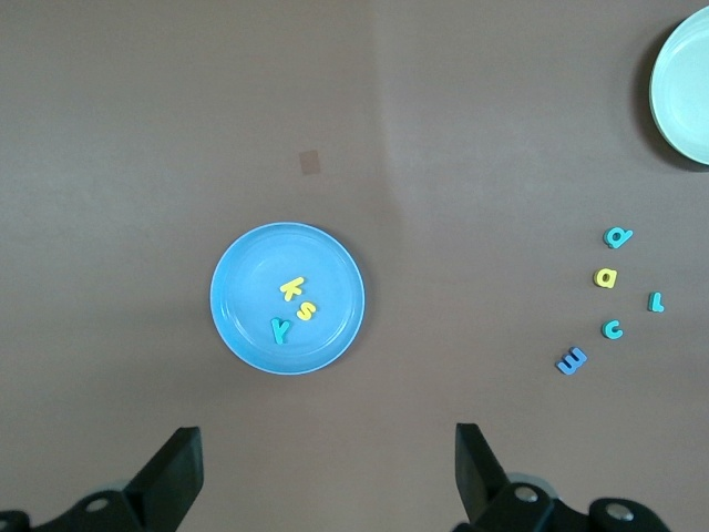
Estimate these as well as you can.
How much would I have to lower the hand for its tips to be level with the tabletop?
16.2 inches
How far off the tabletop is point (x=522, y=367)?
0.0 inches
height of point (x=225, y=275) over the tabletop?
0.8 inches
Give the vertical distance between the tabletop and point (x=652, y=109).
0.7 inches
